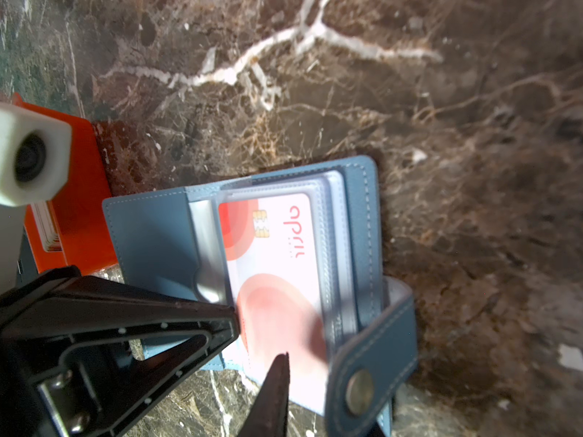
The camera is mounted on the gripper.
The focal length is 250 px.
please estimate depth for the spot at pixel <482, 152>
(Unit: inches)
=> Maybe 2.7 inches.
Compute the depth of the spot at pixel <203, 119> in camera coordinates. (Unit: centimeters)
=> About 13.7 centimeters from the camera.
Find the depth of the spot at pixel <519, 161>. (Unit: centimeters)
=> About 6.3 centimeters from the camera.
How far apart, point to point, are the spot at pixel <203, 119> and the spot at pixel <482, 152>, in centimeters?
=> approx 12.7 centimeters
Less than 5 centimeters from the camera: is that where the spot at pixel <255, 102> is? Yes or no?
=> No.
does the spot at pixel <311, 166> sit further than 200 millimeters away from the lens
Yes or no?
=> No.
